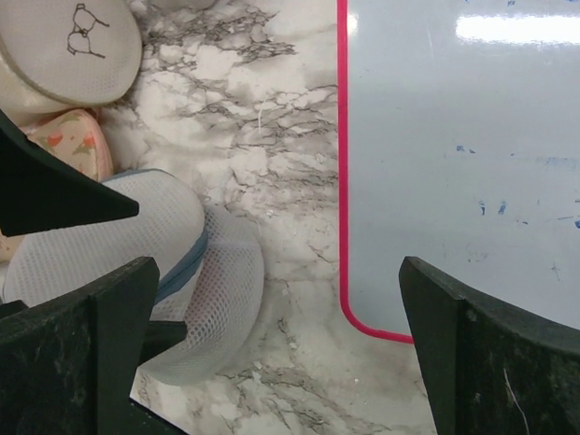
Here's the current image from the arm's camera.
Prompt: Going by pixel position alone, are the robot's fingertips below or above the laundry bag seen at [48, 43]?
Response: Below.

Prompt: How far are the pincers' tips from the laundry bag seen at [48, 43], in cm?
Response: Approximately 40.6 cm.

